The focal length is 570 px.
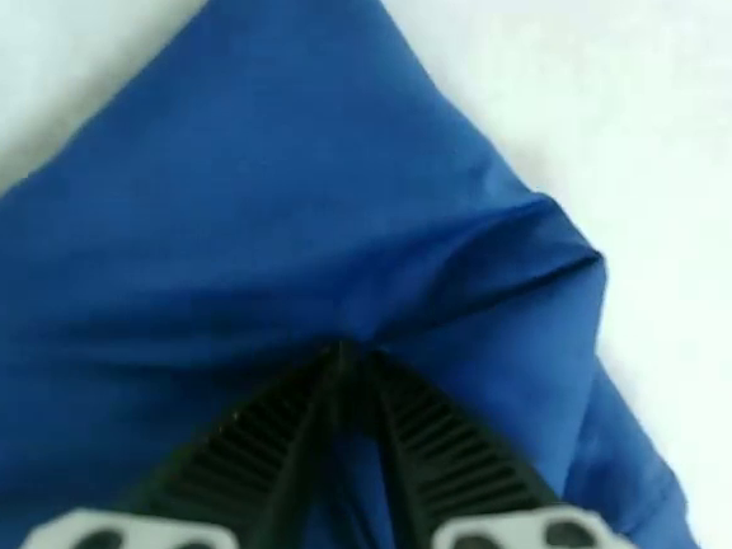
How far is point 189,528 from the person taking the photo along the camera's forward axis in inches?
2.99

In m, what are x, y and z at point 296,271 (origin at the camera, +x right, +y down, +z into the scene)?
(-0.015, -0.001, 0.128)

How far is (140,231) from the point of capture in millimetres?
124

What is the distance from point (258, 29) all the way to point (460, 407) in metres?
0.087

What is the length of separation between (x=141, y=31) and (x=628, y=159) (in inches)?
4.63

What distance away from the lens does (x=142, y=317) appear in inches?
5.01

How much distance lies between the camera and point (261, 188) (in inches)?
4.94

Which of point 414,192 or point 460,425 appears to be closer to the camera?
point 460,425

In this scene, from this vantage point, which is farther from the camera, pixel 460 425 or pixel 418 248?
pixel 418 248

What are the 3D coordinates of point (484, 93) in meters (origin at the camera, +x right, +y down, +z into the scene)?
(0.028, -0.043, 0.137)

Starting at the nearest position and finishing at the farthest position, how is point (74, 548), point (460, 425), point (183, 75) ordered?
point (74, 548)
point (460, 425)
point (183, 75)

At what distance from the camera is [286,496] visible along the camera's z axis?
0.299 ft

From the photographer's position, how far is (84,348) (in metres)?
0.128

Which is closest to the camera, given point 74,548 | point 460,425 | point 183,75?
point 74,548

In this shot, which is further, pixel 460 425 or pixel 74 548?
pixel 460 425

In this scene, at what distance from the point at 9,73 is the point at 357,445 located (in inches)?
4.48

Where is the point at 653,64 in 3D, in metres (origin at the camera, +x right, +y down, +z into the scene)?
(0.069, -0.051, 0.137)

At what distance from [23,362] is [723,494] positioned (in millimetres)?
177

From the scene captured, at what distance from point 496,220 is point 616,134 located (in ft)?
0.131

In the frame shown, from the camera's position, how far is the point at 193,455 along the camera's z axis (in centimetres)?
9.4

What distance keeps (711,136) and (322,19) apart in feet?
0.321

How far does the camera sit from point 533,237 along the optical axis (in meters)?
0.128

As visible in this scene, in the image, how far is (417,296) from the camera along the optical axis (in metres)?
0.132
